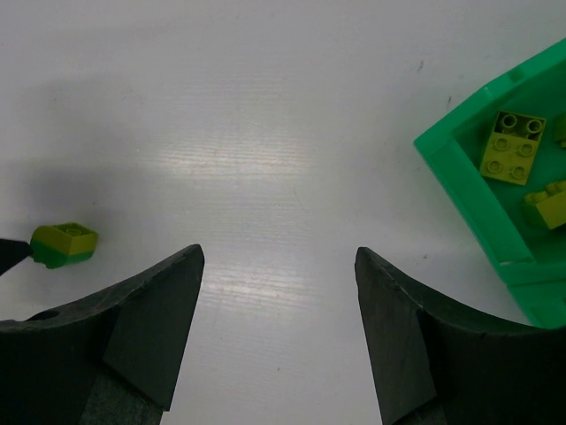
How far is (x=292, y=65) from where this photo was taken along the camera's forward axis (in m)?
0.295

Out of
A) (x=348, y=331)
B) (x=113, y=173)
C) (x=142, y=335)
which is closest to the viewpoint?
(x=142, y=335)

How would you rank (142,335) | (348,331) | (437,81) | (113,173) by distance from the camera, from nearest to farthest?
(142,335) → (437,81) → (348,331) → (113,173)

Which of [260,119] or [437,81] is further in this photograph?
[260,119]

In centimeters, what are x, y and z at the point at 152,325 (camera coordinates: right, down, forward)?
(-3.9, 3.2, 9.7)

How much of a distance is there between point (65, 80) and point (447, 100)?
36.5 centimetres

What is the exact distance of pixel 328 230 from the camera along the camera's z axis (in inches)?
11.56

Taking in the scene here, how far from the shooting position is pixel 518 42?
25.3 centimetres

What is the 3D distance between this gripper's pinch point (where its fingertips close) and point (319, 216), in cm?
14.9

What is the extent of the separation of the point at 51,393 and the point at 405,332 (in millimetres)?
73

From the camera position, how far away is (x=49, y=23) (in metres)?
0.354

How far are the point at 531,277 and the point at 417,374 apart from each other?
0.190m

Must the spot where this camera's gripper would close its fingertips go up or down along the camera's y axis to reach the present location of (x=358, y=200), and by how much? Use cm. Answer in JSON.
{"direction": "up", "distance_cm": 2.7}

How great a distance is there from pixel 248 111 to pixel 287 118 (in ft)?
0.122

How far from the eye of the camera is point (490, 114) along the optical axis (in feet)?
0.798

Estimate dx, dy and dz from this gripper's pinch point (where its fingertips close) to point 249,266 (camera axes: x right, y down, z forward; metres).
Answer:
(-0.031, 0.032, 0.163)

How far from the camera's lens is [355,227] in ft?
0.946

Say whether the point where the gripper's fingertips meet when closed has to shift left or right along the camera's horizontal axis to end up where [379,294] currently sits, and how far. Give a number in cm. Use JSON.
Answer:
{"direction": "right", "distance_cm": 3.3}

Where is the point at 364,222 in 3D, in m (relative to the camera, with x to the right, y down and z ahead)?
(0.061, 0.010, 0.286)

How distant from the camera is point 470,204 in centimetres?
23.3

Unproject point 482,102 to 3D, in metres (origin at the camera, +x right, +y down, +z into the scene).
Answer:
(0.109, -0.062, 0.196)

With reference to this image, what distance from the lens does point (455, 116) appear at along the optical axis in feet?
0.696

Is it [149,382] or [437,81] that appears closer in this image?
[149,382]

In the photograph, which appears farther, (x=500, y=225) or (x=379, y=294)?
(x=500, y=225)

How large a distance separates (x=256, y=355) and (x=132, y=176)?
207 millimetres

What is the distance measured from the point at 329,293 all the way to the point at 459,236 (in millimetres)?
114

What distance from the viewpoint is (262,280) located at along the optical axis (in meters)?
0.310
